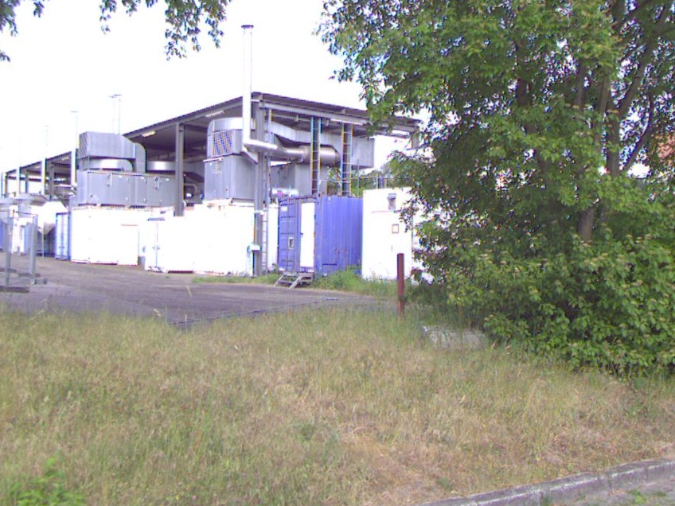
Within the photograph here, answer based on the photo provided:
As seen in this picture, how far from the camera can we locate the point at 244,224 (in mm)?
30910

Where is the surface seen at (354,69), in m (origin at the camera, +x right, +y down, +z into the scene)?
(0.15, -1.65, 7.38)

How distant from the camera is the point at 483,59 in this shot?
7120 millimetres

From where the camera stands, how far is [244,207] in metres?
30.9

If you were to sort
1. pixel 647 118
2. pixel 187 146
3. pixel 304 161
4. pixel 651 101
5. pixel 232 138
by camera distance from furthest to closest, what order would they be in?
pixel 187 146
pixel 304 161
pixel 232 138
pixel 647 118
pixel 651 101

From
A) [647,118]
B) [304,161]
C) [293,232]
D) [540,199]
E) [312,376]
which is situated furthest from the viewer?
[304,161]

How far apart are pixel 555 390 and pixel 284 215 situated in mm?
20437

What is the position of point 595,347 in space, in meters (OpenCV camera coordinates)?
(2.36, 0.84, 7.48)

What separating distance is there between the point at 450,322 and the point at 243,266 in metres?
22.4

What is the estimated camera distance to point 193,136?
143 feet

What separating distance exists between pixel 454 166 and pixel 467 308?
2559mm

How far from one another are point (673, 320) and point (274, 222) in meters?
20.6

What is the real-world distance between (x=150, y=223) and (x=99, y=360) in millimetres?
26943

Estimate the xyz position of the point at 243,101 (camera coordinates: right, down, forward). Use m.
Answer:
(-3.68, -5.65, 30.14)

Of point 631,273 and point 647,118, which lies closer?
point 631,273

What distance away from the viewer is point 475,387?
652cm

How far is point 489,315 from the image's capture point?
26.5 feet

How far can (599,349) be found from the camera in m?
7.37

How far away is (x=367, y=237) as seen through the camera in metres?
24.7

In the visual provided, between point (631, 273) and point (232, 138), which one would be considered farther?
point (232, 138)

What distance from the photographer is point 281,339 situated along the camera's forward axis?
27.9 ft

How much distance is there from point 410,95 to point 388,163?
400cm

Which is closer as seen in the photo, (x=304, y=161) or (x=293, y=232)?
(x=293, y=232)
